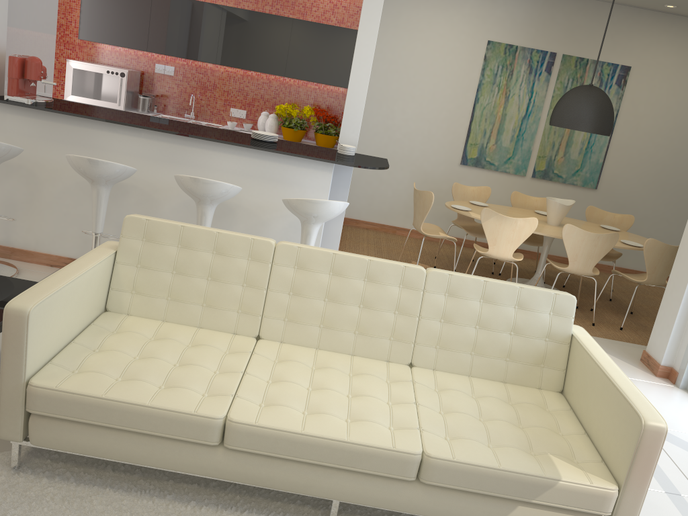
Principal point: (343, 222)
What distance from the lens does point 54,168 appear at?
4419 mm

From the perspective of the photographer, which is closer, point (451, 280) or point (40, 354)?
point (40, 354)

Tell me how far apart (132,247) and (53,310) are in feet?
2.08

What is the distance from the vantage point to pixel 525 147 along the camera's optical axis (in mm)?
7317

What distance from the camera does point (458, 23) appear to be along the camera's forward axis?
7037 mm

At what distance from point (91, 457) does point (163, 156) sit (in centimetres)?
235

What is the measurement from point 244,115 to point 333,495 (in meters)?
5.67

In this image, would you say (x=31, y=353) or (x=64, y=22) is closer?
(x=31, y=353)

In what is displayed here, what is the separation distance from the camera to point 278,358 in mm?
2874

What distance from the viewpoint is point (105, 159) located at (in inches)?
173

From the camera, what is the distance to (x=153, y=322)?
297 cm

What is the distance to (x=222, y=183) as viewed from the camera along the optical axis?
3.85 meters

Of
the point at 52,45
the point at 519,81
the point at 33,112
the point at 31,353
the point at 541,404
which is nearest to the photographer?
the point at 31,353

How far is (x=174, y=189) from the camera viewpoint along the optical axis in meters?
4.42

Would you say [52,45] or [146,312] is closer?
[146,312]

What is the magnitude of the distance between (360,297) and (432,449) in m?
0.89

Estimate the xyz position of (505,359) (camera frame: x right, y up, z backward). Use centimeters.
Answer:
(82, -69, -303)

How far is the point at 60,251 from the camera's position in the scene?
15.0 ft

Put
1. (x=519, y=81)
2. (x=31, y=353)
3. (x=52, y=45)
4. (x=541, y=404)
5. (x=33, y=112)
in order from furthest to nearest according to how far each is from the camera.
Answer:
(x=519, y=81)
(x=52, y=45)
(x=33, y=112)
(x=541, y=404)
(x=31, y=353)

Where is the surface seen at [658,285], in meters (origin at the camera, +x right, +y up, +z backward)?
(2.95, -0.58, -5.57)

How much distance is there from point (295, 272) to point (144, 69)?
524cm

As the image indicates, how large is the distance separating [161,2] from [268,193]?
3617 millimetres

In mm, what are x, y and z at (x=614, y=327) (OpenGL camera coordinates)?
(2542, -984, -5590)
